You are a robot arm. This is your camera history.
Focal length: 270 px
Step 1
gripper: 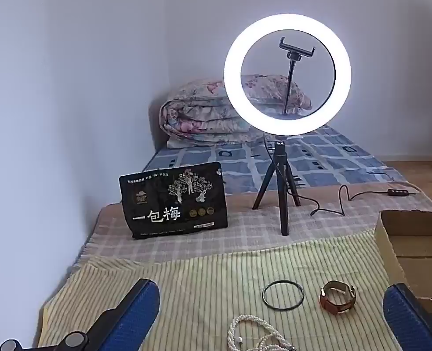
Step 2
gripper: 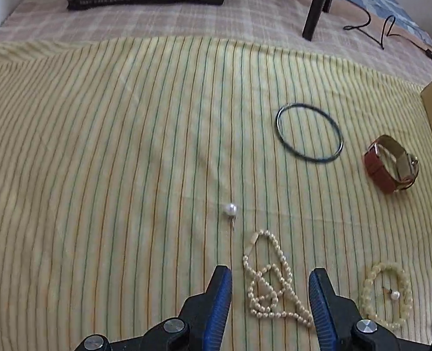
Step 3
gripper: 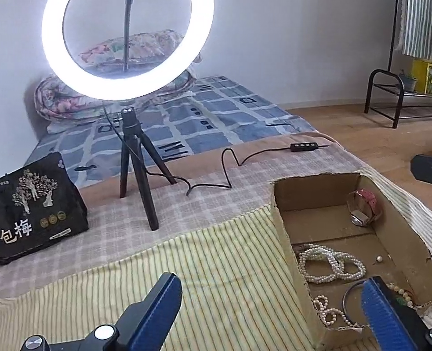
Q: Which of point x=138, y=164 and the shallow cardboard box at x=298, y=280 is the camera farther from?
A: point x=138, y=164
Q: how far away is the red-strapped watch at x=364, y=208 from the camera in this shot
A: 37.5 centimetres
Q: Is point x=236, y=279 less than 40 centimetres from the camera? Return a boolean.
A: true
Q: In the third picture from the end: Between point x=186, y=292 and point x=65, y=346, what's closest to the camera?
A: point x=65, y=346
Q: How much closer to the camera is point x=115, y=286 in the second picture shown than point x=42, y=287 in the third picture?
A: 18.5 centimetres
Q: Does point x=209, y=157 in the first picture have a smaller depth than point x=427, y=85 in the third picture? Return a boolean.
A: true
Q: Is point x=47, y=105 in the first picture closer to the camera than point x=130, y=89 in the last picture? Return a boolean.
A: false
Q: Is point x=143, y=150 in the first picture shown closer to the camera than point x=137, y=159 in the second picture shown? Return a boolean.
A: false
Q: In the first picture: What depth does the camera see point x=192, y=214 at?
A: 59.7 centimetres
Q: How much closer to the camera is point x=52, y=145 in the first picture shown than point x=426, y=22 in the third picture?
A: 80.7 centimetres
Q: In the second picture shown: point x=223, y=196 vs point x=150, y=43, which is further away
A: point x=150, y=43
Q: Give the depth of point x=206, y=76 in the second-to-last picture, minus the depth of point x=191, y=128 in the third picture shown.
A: -59.9 centimetres
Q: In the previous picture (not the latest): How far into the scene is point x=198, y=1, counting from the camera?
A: 32.6 centimetres
